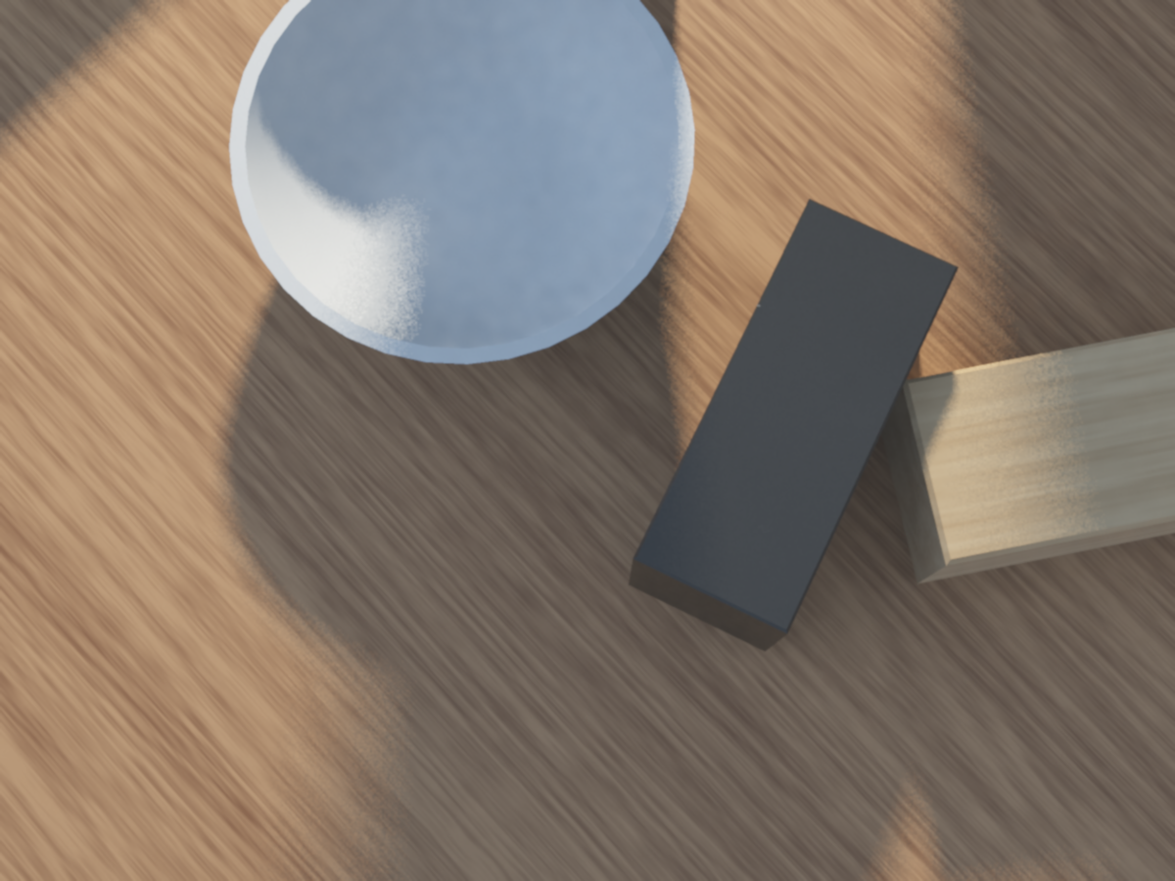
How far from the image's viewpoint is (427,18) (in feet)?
1.136

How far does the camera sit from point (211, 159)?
354mm

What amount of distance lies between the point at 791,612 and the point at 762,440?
0.102 feet

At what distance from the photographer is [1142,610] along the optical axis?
0.334 m

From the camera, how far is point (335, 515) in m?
0.339

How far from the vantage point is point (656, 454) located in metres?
0.341

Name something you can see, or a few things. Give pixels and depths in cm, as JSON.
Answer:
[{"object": "bowl", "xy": [461, 166], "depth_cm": 34.9}]

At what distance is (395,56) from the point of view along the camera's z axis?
0.349 metres

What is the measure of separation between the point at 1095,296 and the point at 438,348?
5.42 inches

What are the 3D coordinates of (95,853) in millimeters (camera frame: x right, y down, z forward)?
(-96, 80, 326)

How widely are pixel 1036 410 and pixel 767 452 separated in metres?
0.054

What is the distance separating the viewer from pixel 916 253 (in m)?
0.307

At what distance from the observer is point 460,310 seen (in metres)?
0.340

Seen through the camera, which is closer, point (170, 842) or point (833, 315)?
point (833, 315)

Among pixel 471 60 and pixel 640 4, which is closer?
pixel 640 4

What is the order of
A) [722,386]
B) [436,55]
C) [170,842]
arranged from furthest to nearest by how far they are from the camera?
1. [436,55]
2. [170,842]
3. [722,386]

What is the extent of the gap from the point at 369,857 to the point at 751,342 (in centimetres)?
12.4

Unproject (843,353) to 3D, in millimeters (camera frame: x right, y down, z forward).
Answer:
(46, -16, 303)
